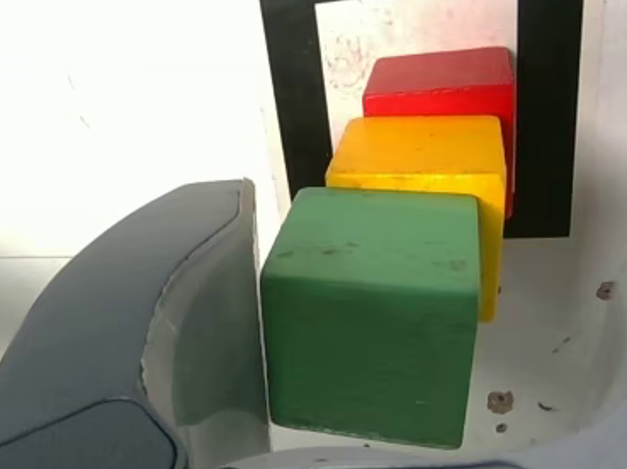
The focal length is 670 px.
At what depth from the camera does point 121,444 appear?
0.222 ft

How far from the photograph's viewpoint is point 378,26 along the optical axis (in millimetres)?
217

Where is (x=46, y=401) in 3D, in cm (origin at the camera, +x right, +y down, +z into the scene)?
(-3.0, 1.9, 7.3)

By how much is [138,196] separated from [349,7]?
11.1 centimetres

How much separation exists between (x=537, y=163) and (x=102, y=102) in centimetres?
15.7

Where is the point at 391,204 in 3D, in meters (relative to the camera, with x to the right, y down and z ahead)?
(0.016, -0.006, 0.145)

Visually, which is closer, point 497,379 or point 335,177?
point 335,177

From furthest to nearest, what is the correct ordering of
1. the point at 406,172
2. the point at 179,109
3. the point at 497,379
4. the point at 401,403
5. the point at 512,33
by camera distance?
1. the point at 497,379
2. the point at 179,109
3. the point at 512,33
4. the point at 406,172
5. the point at 401,403

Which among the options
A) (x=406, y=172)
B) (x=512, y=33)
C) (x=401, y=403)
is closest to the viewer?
(x=401, y=403)

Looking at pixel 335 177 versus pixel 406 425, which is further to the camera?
pixel 335 177

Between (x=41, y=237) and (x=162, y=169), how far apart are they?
2.81 inches

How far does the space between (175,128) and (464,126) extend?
0.115 metres

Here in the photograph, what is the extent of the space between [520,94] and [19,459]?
194 millimetres

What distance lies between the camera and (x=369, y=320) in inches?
4.74

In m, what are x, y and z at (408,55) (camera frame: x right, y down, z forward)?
(0.030, -0.058, 0.220)

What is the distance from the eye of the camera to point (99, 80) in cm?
24.2

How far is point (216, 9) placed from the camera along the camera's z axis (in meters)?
0.223

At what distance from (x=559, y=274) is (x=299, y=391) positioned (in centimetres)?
15.1

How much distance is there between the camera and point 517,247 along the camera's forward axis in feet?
0.807

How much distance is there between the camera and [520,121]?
22.4 cm

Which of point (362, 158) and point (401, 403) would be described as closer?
point (401, 403)

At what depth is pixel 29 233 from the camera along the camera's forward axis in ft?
0.928

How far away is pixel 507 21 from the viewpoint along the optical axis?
0.691 feet
